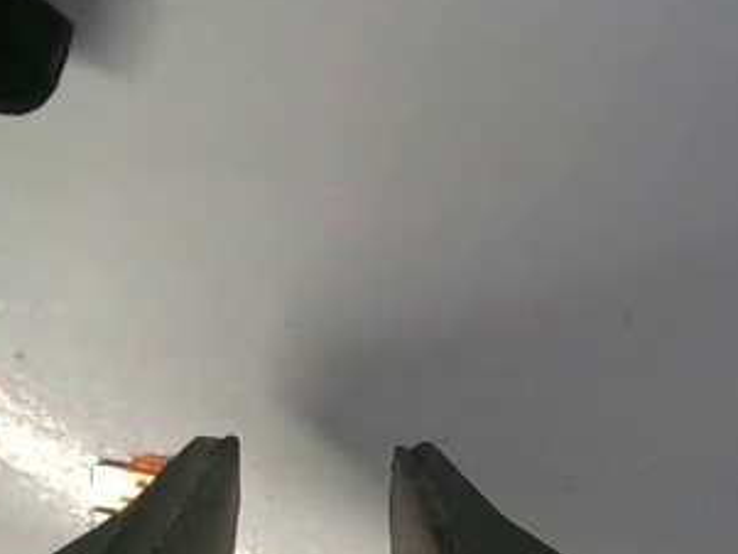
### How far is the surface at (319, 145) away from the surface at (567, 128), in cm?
4.1 cm

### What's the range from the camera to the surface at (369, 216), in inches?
6.5 in

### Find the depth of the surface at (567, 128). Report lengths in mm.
160 mm

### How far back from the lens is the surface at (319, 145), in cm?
16.5 cm

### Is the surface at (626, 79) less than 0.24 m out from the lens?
yes

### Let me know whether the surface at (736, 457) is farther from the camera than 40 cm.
no

